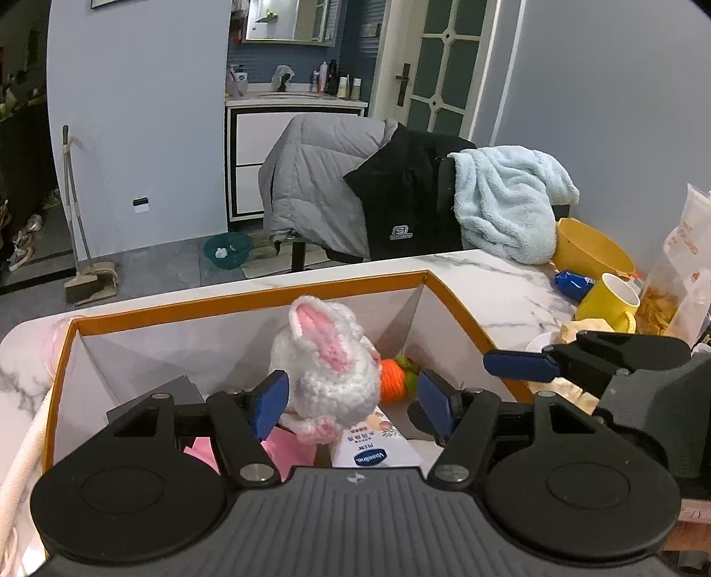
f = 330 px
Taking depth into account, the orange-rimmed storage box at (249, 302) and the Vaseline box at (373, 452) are 13.3 centimeters apart.
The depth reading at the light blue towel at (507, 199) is 55.2 centimeters.
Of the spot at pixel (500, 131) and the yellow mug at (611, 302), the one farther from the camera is the spot at pixel (500, 131).
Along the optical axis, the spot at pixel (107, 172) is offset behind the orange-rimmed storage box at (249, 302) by 93.5 centimeters.
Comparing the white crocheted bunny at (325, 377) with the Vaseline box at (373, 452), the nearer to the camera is the white crocheted bunny.
